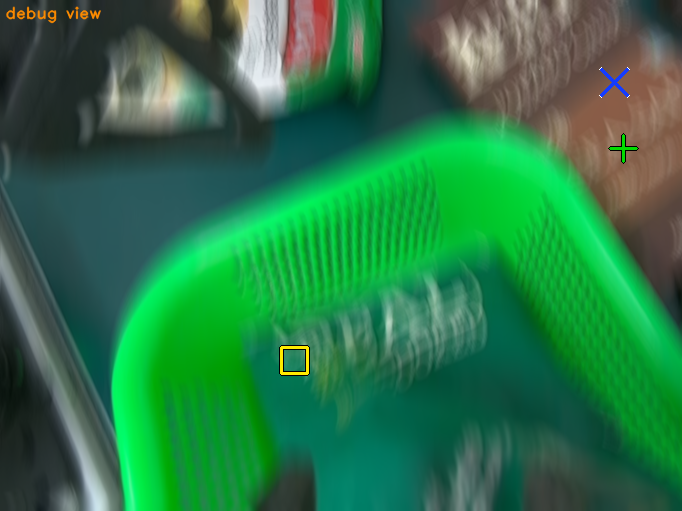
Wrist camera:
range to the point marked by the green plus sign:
303 mm
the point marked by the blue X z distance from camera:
325 mm
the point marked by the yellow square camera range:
287 mm
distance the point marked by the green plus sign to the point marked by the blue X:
61 mm
